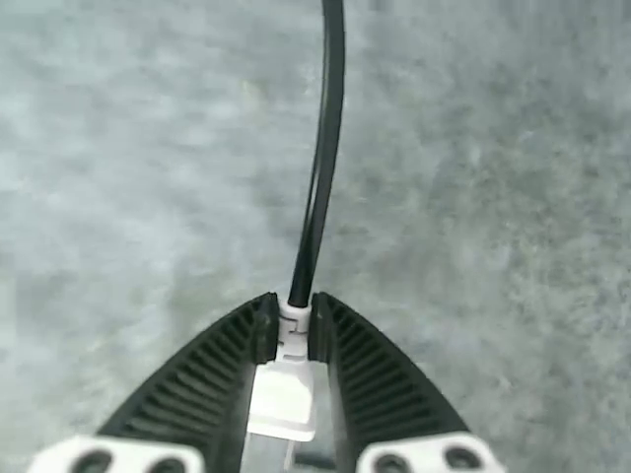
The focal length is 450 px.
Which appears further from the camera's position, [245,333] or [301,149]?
[301,149]

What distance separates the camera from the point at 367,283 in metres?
0.142

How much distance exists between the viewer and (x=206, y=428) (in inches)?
3.23

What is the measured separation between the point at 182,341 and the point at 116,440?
0.074m

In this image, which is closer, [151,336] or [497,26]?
[497,26]

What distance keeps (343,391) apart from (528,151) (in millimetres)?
89

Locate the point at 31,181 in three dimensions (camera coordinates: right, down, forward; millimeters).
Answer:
(-82, -15, 132)

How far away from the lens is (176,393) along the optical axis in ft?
0.291

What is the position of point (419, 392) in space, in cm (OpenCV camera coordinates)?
(2.2, 3.2, 9.0)

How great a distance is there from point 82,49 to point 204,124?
37 mm

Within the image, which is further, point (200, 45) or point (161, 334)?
point (161, 334)

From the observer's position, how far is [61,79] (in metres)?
0.124

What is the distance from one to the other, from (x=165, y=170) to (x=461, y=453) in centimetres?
10.4

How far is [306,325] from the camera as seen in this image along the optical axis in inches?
4.84

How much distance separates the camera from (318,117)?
0.417ft

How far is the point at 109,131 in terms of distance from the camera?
0.128m

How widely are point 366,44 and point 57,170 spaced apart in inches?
3.75

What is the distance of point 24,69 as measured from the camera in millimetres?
123

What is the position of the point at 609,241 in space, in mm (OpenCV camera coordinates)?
(93, 3, 140)

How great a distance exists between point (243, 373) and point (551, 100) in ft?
0.365

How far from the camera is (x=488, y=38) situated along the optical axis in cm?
12.2
